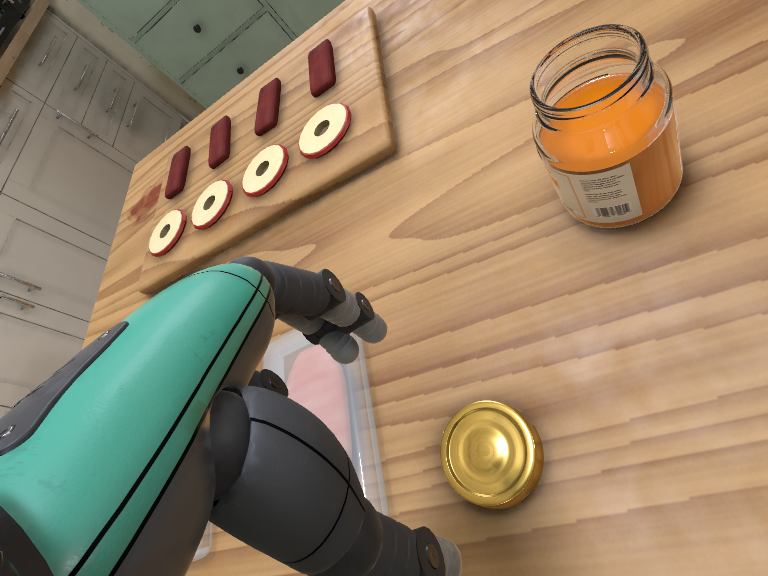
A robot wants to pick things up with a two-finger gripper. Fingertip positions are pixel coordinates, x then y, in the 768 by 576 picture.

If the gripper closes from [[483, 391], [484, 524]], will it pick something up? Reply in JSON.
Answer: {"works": true}

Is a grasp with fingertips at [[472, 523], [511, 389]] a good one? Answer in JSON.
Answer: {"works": true}

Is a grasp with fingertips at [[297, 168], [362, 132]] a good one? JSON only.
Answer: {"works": false, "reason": "slips"}

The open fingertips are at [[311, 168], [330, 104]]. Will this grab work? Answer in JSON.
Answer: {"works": true}

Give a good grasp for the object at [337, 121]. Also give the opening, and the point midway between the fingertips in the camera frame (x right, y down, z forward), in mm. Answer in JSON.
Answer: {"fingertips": [[298, 163], [355, 102]], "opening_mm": 90, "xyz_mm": [-62, -168, 500]}

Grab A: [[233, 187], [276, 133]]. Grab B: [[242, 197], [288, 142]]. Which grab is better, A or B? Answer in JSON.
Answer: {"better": "B", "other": "slips"}

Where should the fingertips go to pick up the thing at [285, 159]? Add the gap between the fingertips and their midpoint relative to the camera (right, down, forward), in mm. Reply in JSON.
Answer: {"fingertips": [[243, 202], [291, 142]], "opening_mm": 90, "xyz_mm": [-136, -135, 536]}

